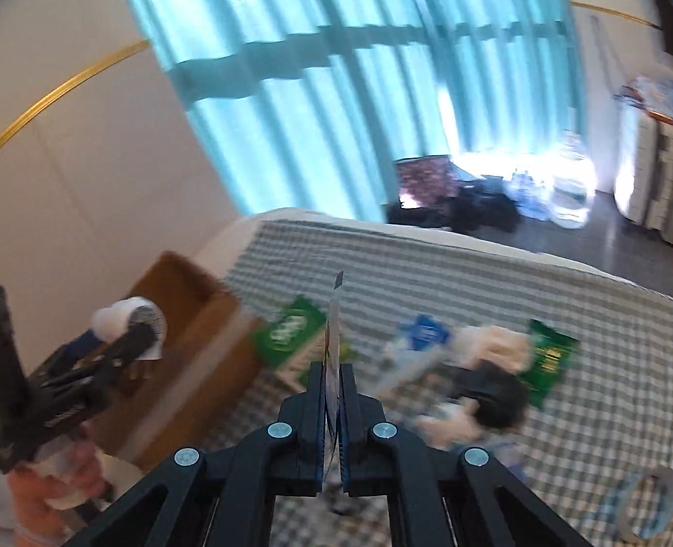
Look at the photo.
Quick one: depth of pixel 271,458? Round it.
0.07 m
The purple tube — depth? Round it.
I can't answer that: there isn't a purple tube in the photo.
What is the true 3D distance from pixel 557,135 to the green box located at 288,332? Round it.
1.68 m
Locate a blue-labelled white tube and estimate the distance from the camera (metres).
419,337, 0.33 m
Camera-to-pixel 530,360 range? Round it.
0.26 m
